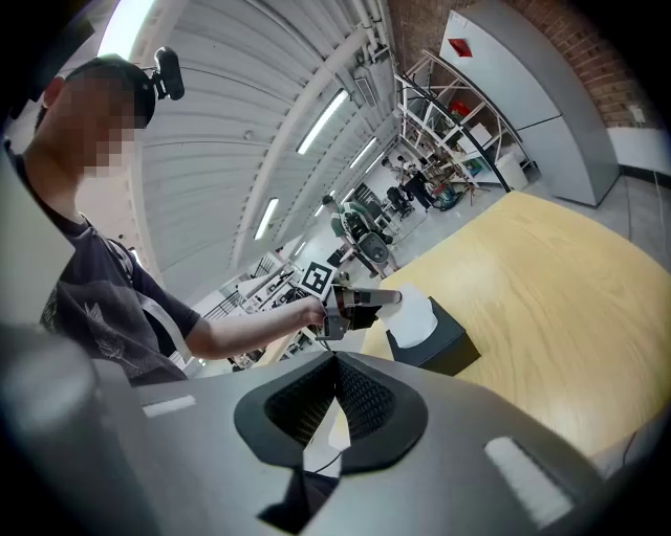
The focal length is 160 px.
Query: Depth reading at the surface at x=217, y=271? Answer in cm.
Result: Roughly 360 cm
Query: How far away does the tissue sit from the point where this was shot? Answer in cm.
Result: Roughly 25 cm
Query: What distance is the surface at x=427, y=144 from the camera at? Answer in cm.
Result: Roughly 181 cm
